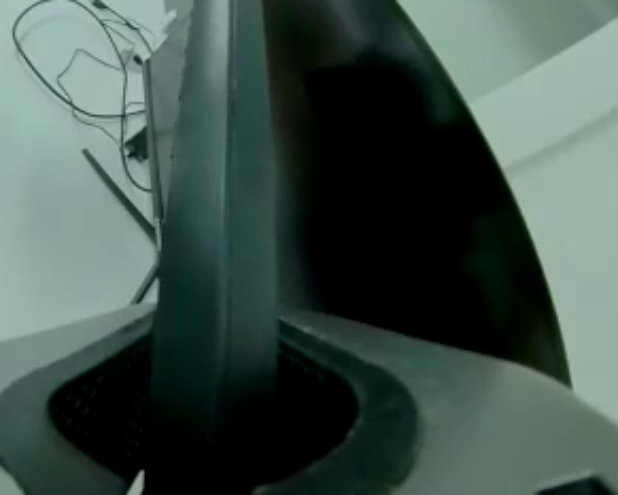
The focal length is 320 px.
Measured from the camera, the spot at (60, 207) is 36.8cm away.
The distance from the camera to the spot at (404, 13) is 22.1cm.
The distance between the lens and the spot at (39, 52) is 33.7cm.
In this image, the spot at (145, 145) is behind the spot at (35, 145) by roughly 15.8cm.
